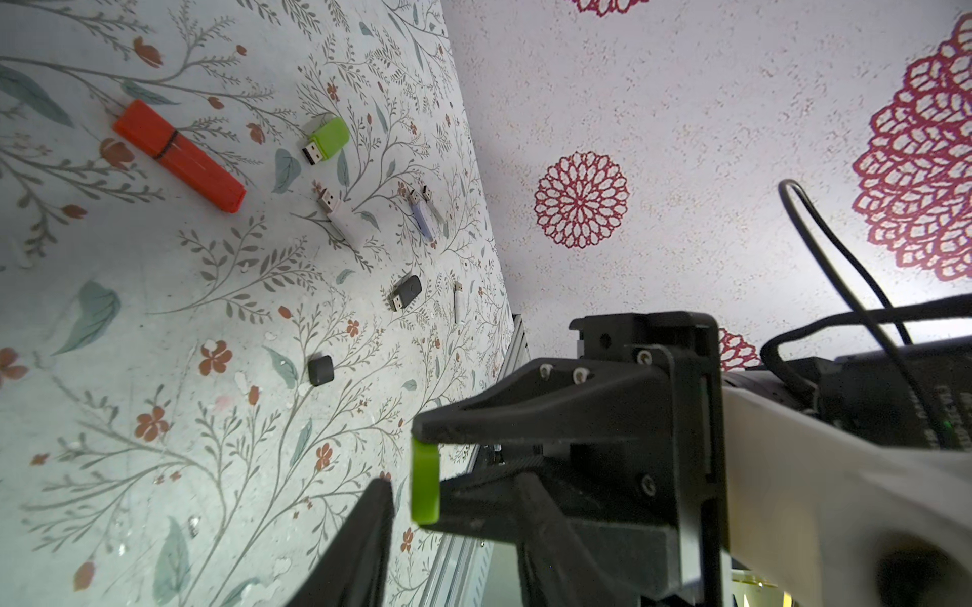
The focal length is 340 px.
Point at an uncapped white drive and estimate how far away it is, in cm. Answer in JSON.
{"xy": [341, 213], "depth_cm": 26.8}
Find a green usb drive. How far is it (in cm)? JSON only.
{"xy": [326, 139], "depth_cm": 26.4}
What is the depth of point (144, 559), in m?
0.139
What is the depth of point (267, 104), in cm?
22.2
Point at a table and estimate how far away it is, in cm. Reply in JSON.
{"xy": [158, 314], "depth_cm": 15.4}
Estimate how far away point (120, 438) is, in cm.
13.6
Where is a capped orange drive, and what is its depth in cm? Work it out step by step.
Position in the image: (178, 157)
Opposite edges: (171, 173), (193, 143)
Apparent span = sqrt((193 - 171)^2 + (173 - 143)^2) = 37 px
Real span ≈ 1.8 cm
Depth = focal length * real span / apparent span = 340 * 1.8 / 37 = 16.5 cm
